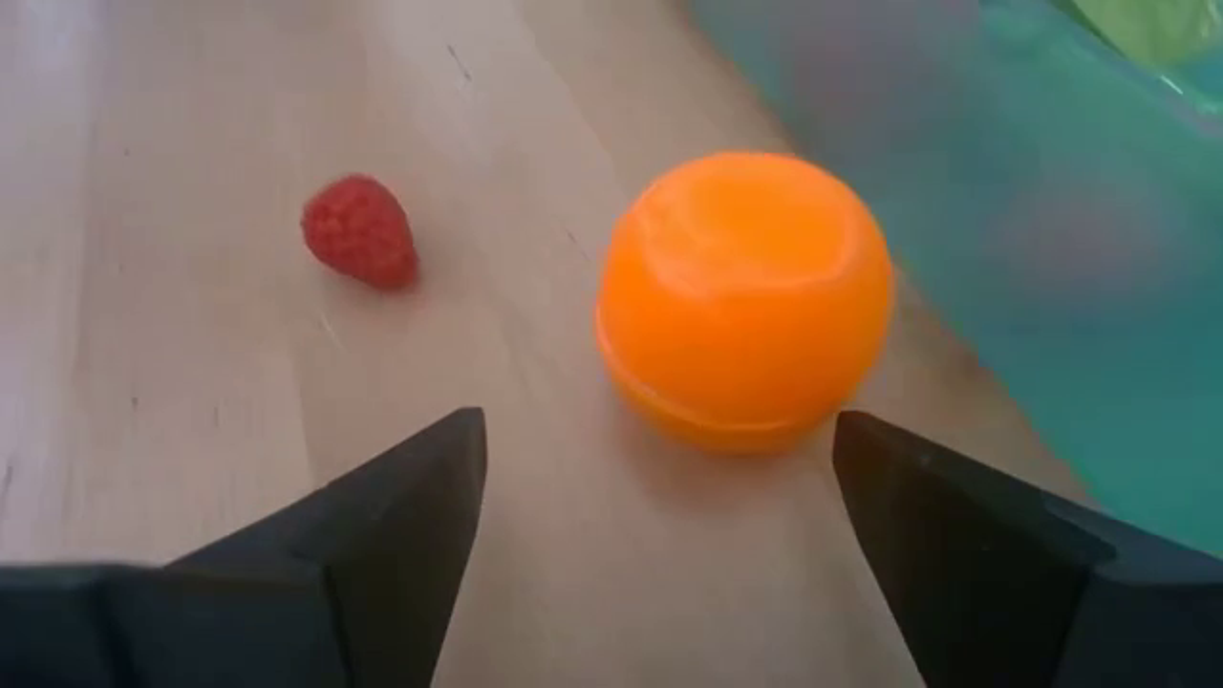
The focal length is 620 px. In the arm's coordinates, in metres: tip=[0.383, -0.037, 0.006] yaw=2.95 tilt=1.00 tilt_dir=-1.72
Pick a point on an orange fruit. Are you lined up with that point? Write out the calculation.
Orange fruit: pixel (746, 297)
Going straight down, the gripper lands at: (667, 491)
Gap right in the image ≈ 0.012 m
Gap up in the image ≈ 0.012 m
Image right, in the arm's axes = (cos(yaw), sin(yaw)) = (cos(2.95), sin(2.95)) = (-0.982, 0.190)
Image up, in the arm's axes = (-sin(yaw), cos(yaw)) = (-0.190, -0.982)
Move = gap right × image right + gap up × image up = 0.012 × (-0.982, 0.190) + 0.012 × (-0.190, -0.982) = (-0.014, -0.010) m
New position = tip + move = (0.383, -0.037) + (-0.014, -0.010) = (0.369, -0.047) m
Length of the move = √((-0.014)² + (-0.010)²) = 0.017 m
Lined up (within 0.02 m)? 0.017 < 0.02, so yes
